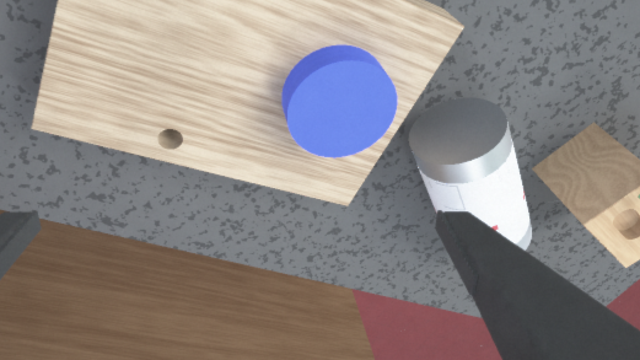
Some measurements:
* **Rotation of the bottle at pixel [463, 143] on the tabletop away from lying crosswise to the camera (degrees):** 67
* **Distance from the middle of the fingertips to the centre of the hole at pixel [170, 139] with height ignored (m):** 0.063
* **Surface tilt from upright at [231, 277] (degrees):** 0
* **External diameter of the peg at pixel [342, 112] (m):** 0.053
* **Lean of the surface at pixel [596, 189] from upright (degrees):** 0
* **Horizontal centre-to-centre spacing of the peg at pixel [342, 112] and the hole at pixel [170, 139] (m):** 0.084
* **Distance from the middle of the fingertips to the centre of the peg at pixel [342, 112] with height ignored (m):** 0.068
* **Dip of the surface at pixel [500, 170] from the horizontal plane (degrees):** 22
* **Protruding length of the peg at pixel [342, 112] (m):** 0.017
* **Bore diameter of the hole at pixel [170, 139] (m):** 0.012
